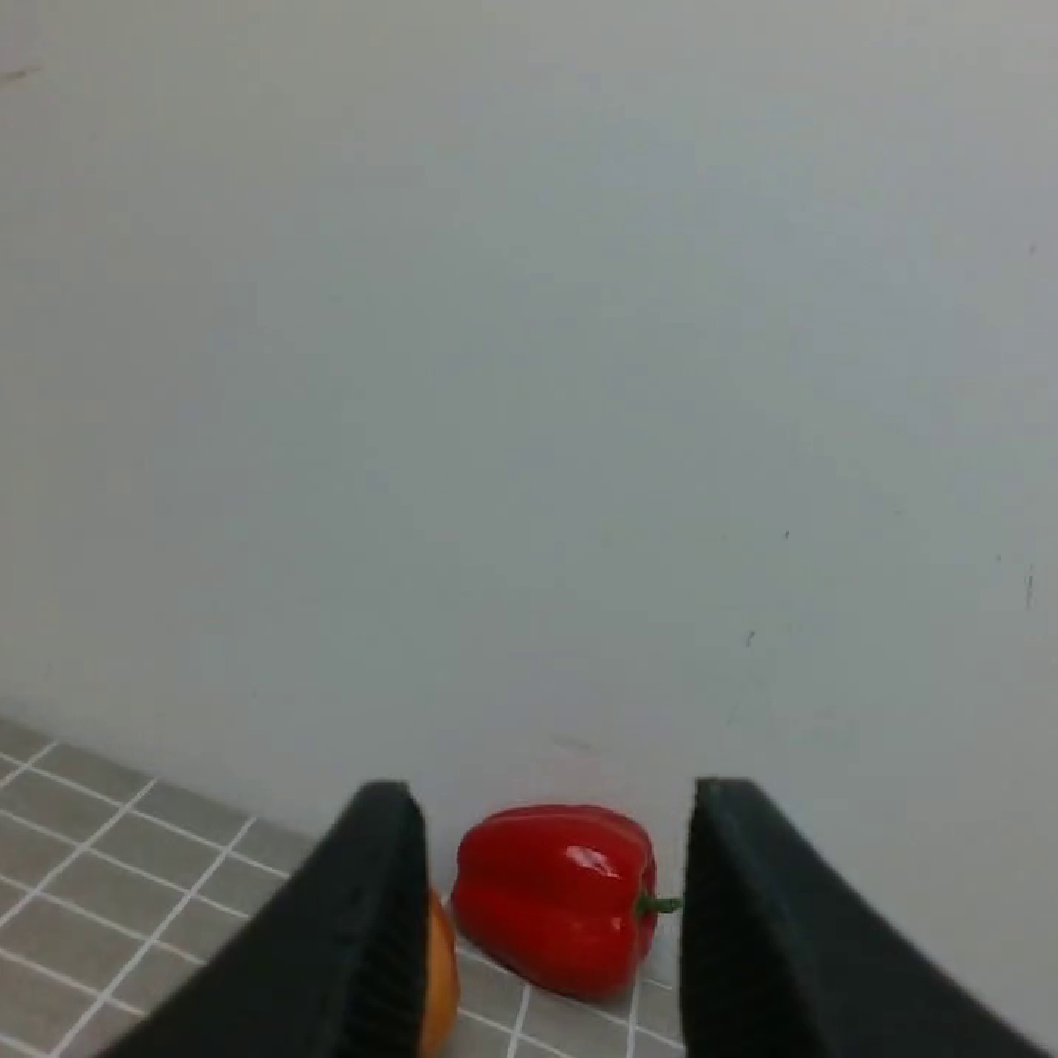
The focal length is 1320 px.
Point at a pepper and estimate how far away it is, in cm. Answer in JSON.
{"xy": [551, 895], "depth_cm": 52.3}
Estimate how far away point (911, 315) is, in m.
0.504
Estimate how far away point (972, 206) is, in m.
0.491
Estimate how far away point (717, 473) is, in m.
0.526
